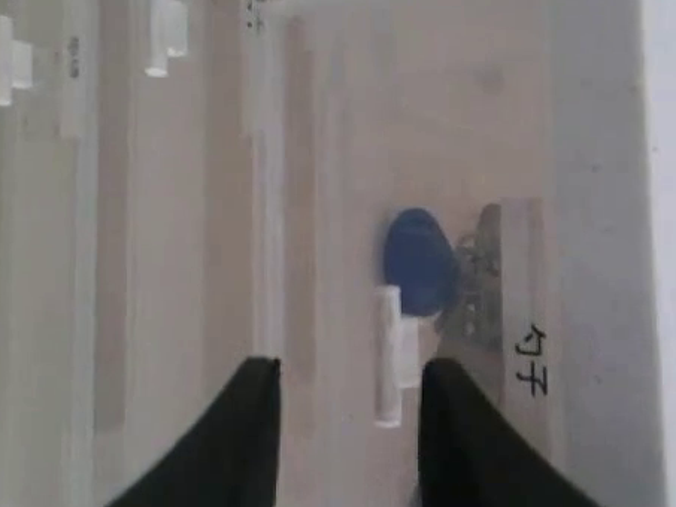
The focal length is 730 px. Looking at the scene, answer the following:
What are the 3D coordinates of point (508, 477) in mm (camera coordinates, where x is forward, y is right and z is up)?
(82, 19, -25)

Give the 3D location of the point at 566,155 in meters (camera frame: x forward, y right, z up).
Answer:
(0.148, 0.046, 0.020)

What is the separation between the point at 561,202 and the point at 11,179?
0.216 metres

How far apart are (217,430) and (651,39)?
109 millimetres

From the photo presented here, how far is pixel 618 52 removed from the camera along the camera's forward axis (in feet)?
0.464

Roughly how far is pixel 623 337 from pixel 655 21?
0.207ft

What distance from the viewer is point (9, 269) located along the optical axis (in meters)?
0.282

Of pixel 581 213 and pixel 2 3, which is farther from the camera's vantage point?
pixel 2 3

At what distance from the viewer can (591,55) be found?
0.473 ft

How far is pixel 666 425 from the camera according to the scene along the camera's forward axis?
0.142m

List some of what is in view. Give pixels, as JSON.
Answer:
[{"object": "keys", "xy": [424, 264]}]

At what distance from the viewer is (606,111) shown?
14.3 cm

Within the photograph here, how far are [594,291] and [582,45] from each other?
0.163 ft

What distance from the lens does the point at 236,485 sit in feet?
0.267

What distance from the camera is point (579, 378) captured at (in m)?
0.148

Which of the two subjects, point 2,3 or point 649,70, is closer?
point 649,70

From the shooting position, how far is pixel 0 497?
0.911ft

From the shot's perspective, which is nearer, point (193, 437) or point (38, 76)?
point (193, 437)
